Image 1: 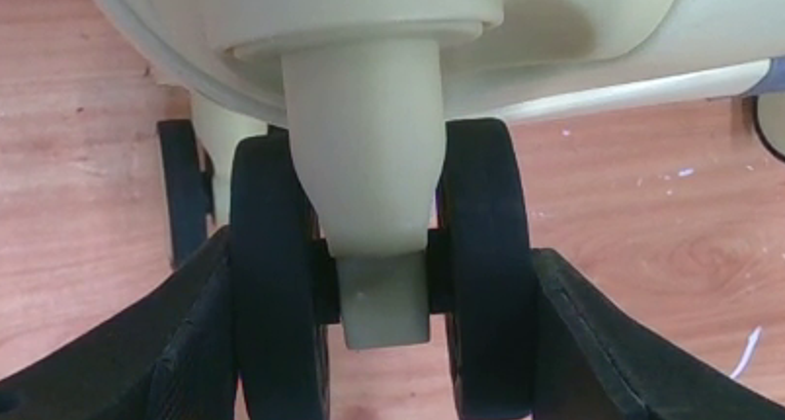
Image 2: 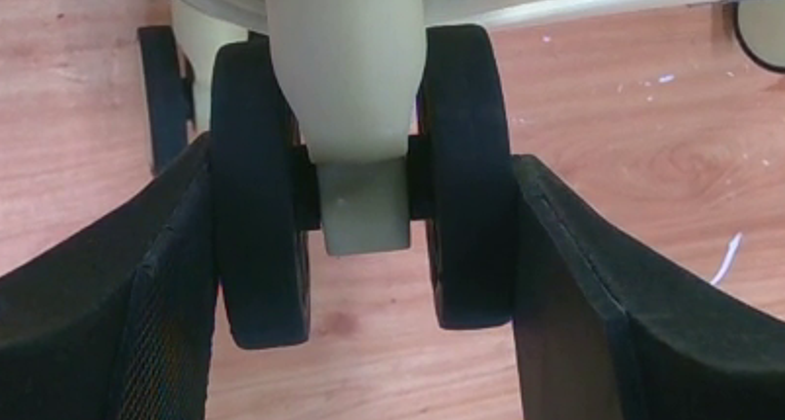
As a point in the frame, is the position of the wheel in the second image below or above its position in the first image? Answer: above
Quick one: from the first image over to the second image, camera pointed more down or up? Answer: down
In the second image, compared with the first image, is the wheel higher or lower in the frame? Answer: higher
